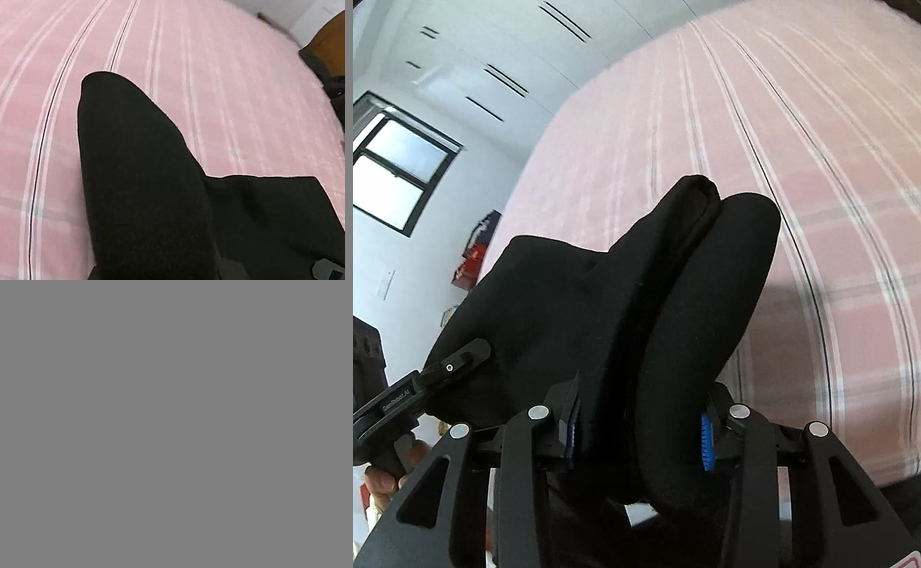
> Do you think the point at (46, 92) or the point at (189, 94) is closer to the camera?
The point at (46, 92).
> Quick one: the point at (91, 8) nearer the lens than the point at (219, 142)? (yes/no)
No.
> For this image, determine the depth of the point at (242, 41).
~944 millimeters.
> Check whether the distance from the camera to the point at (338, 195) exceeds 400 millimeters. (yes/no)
Yes.
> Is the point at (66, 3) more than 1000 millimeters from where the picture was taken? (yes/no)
No.
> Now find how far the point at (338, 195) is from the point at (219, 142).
~456 millimeters.
